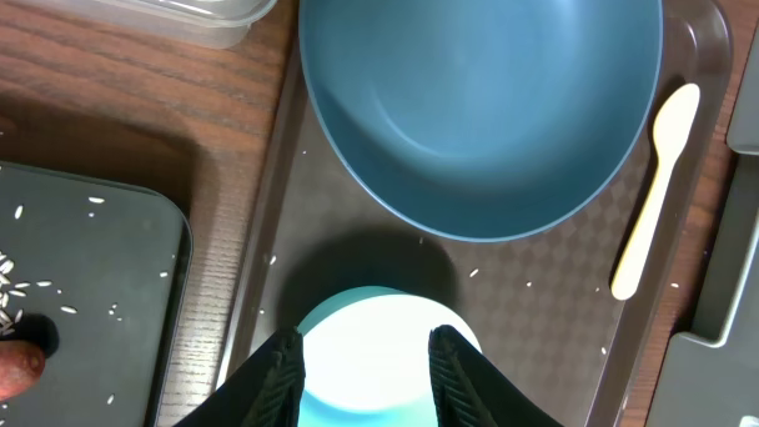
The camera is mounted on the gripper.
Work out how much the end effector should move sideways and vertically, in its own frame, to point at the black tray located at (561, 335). You'd move 146mm right and 146mm down.
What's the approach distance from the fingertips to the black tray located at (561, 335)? Estimated 153mm.
